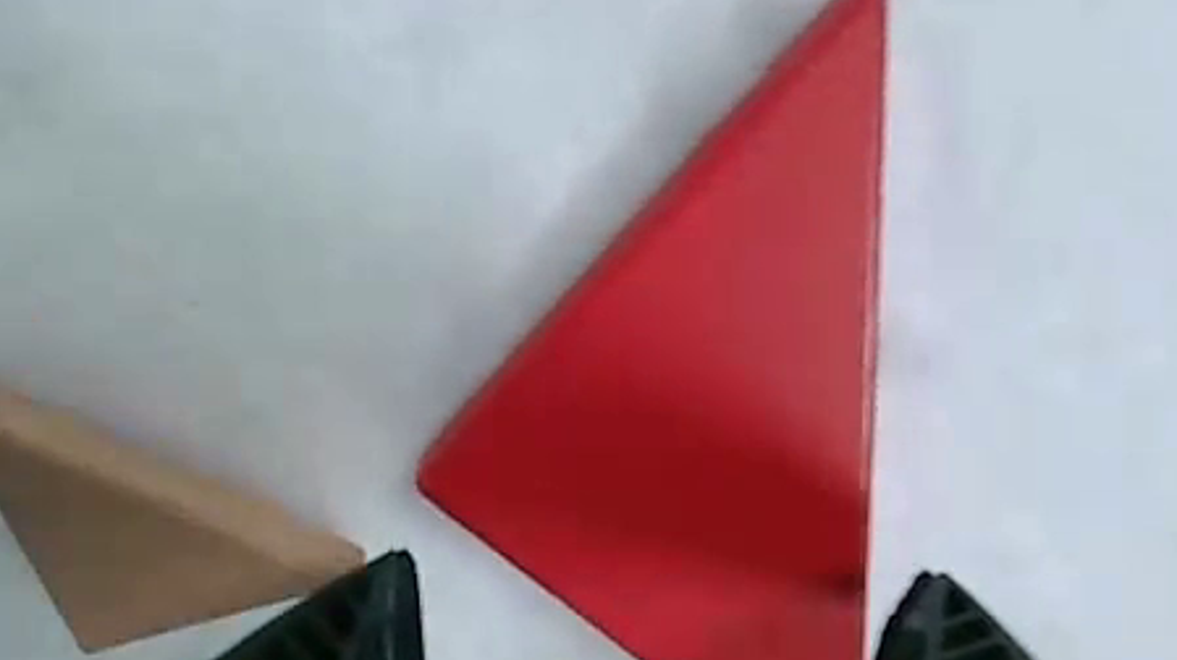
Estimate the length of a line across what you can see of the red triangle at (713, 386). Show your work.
Physical size ≈ 4.1 cm
Edges: (489, 378), (875, 393)
Size in the image = √((875 − 489)² + (393 − 378)²) = 386 px
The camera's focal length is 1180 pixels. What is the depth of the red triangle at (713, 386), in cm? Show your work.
Depth = focal length × physical size / size in the image = 1180 × 4.1 / 386 = 12.5 cm
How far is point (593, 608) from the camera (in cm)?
13.7
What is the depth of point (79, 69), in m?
0.121
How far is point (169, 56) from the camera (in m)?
0.120
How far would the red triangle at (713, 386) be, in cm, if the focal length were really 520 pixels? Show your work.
Depth = focal length × physical size / size in the image = 520 × 4.1 / 386 = 5.5 cm
